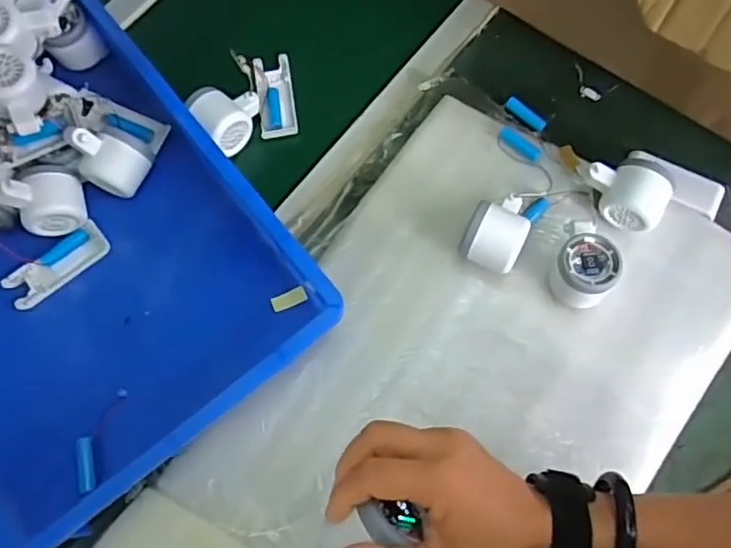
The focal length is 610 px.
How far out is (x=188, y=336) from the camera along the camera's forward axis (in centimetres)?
61.1

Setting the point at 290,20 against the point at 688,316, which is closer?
the point at 688,316

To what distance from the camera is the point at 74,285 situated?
637mm

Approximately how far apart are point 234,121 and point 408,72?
201 mm

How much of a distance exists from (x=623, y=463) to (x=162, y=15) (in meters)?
0.696

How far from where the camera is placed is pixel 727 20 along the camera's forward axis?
17.93 inches

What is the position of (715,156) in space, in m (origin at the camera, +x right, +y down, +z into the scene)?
(0.365, -0.123, 0.615)

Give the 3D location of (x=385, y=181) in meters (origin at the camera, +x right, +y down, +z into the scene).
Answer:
(0.021, -0.097, 0.642)

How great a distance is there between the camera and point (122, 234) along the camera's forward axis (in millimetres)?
647

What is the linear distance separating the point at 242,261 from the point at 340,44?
0.280m

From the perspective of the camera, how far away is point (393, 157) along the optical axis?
0.654m

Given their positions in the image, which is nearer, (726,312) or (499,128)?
(726,312)

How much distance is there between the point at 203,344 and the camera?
0.607 meters

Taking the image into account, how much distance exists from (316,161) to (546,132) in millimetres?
254

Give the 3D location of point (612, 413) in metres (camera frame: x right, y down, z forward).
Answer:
(0.228, 0.129, 0.551)

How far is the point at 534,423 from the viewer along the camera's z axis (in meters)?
0.561

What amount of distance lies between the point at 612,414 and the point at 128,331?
0.470m

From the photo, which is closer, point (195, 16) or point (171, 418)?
point (171, 418)

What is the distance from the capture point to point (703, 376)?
554mm

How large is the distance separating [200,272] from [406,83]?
30.4 cm

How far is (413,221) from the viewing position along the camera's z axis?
24.36 inches
